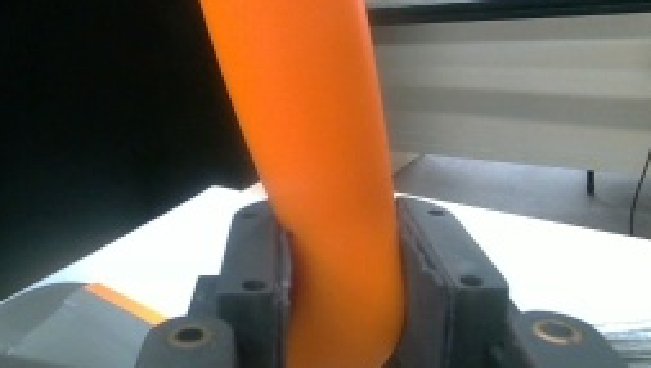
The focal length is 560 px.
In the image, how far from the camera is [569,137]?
1.435 metres

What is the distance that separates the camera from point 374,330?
9.1 centimetres

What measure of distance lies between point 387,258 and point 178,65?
4.836ft

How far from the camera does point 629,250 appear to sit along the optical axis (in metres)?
0.437

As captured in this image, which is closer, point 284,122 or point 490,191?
point 284,122

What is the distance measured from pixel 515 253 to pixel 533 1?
76.3cm

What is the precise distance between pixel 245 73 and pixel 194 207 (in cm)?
53.9

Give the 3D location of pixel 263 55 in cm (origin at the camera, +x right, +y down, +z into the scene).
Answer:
(-0.9, -1.8, 7.8)

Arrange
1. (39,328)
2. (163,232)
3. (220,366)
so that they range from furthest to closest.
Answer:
(163,232)
(39,328)
(220,366)

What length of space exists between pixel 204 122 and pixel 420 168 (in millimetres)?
947

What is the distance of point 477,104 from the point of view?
156.1 centimetres

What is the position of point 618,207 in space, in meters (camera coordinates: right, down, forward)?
(0.858, 0.071, 1.697)

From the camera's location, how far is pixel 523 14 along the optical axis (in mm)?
1085

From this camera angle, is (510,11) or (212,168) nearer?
(510,11)

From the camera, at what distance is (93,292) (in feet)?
1.482

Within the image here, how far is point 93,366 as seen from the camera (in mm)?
369

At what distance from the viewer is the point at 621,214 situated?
5.438ft

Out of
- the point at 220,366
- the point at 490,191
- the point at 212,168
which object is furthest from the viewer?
the point at 490,191

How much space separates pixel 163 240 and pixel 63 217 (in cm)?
79.9

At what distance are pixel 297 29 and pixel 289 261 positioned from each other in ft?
0.109

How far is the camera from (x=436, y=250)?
0.087 metres

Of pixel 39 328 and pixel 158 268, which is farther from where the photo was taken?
pixel 158 268

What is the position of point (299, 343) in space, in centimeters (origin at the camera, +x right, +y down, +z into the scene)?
(-0.4, 2.7, 9.2)
